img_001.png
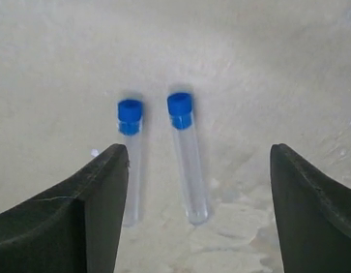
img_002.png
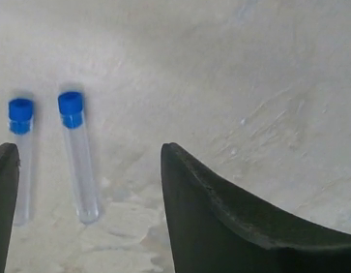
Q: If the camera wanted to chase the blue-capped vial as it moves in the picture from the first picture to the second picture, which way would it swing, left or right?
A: left
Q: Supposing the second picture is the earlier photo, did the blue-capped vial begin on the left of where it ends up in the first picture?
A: yes
